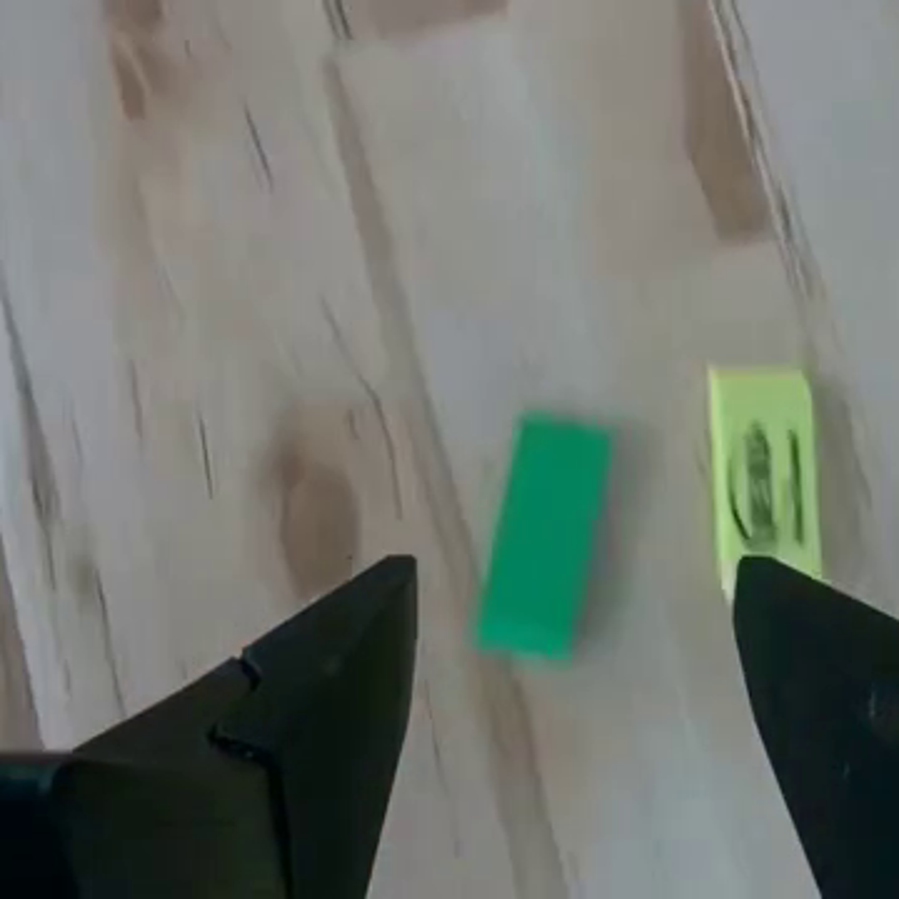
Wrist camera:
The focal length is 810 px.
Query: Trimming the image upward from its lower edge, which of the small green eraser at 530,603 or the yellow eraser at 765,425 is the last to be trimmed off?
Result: the yellow eraser
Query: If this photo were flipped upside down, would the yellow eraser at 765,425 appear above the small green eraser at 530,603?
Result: no
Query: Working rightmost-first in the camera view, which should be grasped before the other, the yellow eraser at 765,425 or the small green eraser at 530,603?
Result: the yellow eraser
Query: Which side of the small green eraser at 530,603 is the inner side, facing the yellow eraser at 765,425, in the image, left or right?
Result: right
